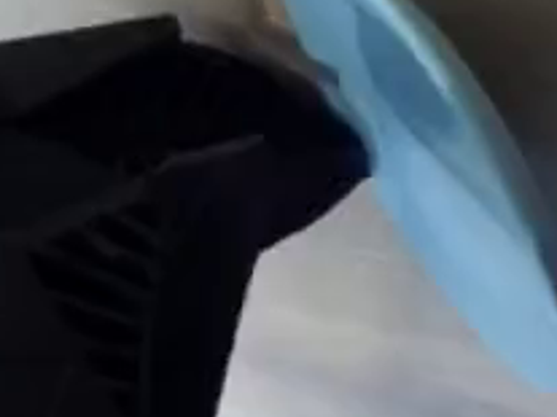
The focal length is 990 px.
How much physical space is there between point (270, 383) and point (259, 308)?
0.040 meters

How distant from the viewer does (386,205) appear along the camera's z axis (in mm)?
274

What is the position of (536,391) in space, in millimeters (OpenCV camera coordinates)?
(74, 53, 284)

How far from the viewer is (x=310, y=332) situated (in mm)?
351

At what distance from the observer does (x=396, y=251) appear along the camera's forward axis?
0.291m

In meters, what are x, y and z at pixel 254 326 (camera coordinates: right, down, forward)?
(-0.007, 0.042, 0.375)

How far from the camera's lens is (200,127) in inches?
9.91

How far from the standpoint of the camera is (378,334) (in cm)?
32.4

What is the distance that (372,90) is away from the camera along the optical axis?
22.8 cm

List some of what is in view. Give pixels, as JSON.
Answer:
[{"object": "plate", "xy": [423, 157]}]

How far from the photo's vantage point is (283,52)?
0.901ft

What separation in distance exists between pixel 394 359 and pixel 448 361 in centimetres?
2.5

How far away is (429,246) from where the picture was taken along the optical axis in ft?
0.831

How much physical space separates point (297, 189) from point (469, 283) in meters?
0.050
